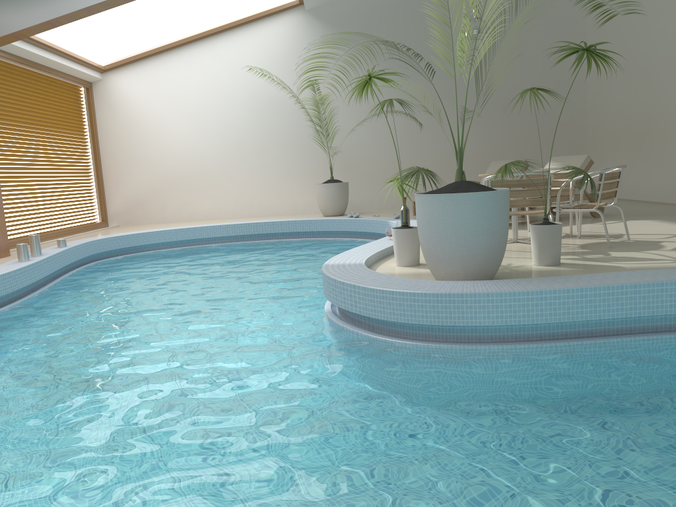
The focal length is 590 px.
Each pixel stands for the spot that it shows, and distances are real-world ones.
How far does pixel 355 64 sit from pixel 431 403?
10.4 meters

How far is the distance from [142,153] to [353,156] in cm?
445

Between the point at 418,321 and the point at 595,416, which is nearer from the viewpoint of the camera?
the point at 595,416

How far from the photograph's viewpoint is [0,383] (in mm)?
3406

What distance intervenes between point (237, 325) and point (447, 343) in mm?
1633

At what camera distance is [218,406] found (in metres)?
2.84

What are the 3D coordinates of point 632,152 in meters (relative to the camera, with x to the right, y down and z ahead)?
(5.22, -1.80, 10.40)

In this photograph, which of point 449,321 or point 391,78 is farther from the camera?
point 391,78

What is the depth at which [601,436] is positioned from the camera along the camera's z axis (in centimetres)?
229

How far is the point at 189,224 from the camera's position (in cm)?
1164

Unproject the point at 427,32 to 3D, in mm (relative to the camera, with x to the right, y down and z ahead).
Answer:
(1828, -4512, 11961)

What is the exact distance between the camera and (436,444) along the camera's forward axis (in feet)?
7.58

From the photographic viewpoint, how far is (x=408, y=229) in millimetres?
4925

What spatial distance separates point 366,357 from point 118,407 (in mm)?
1375

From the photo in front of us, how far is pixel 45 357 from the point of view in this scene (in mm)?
3875

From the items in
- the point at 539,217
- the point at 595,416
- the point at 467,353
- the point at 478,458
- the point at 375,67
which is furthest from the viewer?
the point at 375,67

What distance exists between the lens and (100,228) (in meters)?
12.1

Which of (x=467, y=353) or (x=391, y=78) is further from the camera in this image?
(x=391, y=78)

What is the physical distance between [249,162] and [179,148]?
58.9 inches

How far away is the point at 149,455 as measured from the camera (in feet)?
7.80

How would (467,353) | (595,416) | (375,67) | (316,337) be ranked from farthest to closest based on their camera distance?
(375,67)
(316,337)
(467,353)
(595,416)

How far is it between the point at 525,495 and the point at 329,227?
803cm

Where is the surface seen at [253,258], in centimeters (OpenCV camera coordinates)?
(-116, 7, 803)
